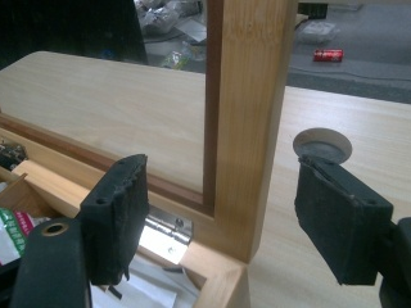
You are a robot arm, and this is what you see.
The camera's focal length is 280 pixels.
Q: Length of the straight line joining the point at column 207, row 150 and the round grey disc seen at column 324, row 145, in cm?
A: 19.9 cm
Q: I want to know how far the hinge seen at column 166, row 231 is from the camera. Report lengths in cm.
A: 13.2 cm
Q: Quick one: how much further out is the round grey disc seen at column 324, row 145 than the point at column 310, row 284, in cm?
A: 9.1 cm
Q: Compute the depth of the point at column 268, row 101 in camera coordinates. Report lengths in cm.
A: 8.5 cm
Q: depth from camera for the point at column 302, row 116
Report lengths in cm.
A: 28.7 cm
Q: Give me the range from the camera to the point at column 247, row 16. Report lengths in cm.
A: 7.8 cm
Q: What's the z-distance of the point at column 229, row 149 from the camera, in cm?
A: 9.9 cm
